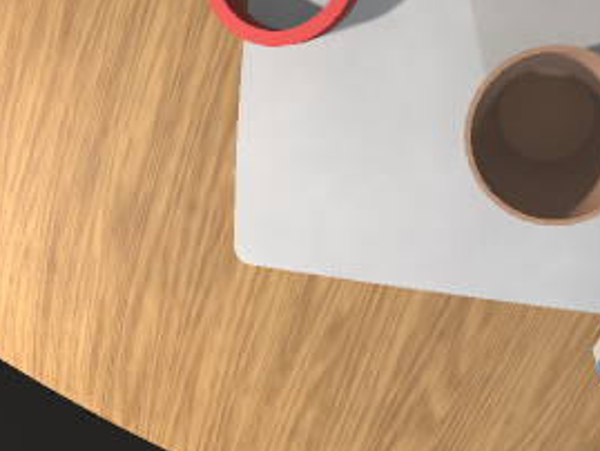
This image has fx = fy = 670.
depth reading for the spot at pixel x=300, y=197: 0.43 metres
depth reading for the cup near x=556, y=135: 0.36 metres
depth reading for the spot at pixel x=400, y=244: 0.42 metres
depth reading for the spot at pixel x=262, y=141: 0.42 metres
